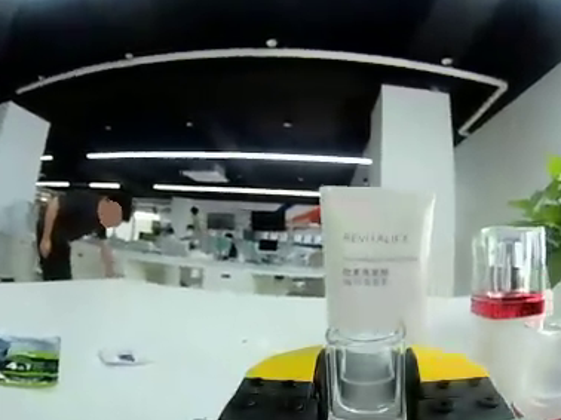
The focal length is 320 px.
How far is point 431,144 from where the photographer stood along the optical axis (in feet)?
8.898

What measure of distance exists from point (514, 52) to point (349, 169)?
3332mm

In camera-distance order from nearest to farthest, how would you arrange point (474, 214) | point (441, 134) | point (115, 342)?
1. point (115, 342)
2. point (441, 134)
3. point (474, 214)

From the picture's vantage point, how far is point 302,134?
426.6 cm

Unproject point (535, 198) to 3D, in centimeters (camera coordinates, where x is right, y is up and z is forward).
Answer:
(49.7, 2.3, 47.6)

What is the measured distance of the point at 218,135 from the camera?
4.560 metres

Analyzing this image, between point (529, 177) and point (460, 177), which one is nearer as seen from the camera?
point (529, 177)

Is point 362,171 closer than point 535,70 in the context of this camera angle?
No

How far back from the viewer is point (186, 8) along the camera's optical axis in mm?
2239

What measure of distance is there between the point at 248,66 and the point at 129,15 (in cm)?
136.5

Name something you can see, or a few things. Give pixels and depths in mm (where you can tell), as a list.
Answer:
- frosted bottle (514, 276): 128 mm
- white table (169, 328): 531 mm
- small card (122, 356): 353 mm
- leaflet (17, 359)
- white tube (377, 254): 144 mm

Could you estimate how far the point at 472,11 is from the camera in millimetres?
1703

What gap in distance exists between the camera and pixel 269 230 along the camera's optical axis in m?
5.217

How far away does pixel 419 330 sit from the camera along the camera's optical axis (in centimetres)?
13.8

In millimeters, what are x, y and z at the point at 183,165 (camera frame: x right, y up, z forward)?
(-1767, 767, 5438)

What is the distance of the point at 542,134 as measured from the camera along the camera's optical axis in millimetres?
1907

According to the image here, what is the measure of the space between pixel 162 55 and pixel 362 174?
11.679ft

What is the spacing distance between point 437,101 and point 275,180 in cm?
307.6
